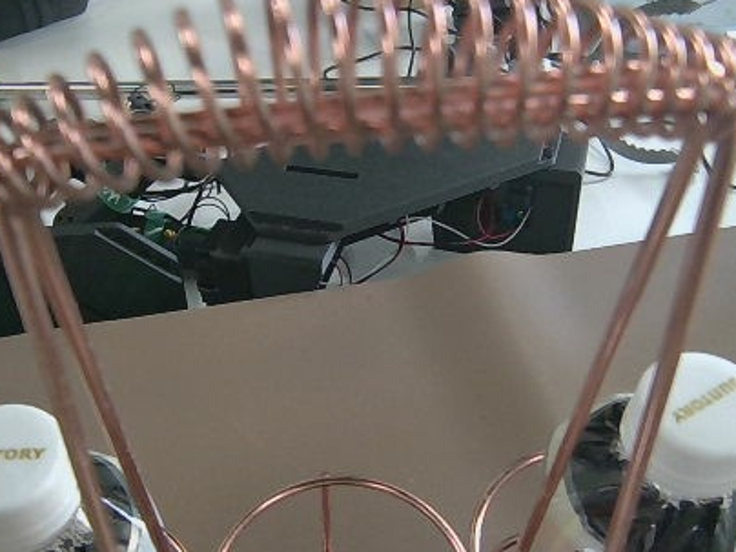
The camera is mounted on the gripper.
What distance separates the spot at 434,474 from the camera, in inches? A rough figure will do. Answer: Its depth is about 17 in.
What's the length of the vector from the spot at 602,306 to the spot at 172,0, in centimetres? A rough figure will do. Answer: I get 76 cm.
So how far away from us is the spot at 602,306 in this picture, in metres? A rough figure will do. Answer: Its depth is about 0.52 m.
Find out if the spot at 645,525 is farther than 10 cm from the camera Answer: Yes
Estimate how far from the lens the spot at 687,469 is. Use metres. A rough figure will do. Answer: About 0.20 m from the camera.
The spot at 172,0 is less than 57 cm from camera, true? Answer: No
